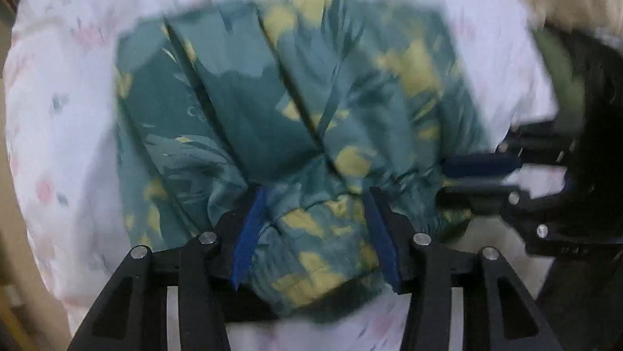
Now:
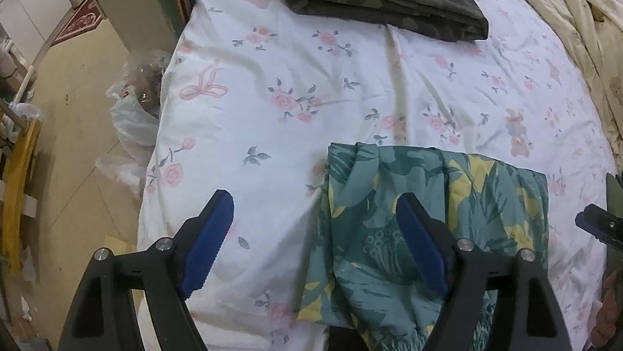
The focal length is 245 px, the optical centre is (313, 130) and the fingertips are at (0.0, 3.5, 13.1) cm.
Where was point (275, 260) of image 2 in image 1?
[91, 203]
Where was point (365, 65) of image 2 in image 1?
out of view
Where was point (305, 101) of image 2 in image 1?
[105, 27]
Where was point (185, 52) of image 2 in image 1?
[13, 46]
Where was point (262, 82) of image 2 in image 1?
[65, 29]
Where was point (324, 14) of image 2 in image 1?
out of view
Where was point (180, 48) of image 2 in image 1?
[10, 44]
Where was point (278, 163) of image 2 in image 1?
[80, 99]
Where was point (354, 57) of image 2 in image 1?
out of view
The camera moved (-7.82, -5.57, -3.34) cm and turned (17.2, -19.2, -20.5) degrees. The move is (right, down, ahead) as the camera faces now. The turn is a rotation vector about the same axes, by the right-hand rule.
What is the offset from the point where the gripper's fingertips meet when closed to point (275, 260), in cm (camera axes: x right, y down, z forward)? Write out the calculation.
Match in image 1: (91, 203)
Lens distortion: too large to triangulate
Depth ≈ 15.1 cm
Right of the camera ≈ -2.6 cm
Down from the camera ≈ 9.1 cm
Offset = (right, down, depth) - fingertips = (-2.6, 9.1, 15.1) - (0.0, 3.5, 13.1) = (-2.6, 5.6, 2.0) cm
If I closed now, would that point be between the fingertips? no
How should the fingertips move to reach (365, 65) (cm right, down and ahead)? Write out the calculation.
Match in image 1: out of view, so can't triangulate
Depth ≈ 26.8 cm
Right of the camera ≈ 5.9 cm
Down from the camera ≈ -7.4 cm
Offset = (right, down, depth) - fingertips = (5.9, -7.4, 26.8) - (0.0, 3.5, 13.1) = (5.9, -10.9, 13.7) cm
If I closed now, would that point be between the fingertips? no
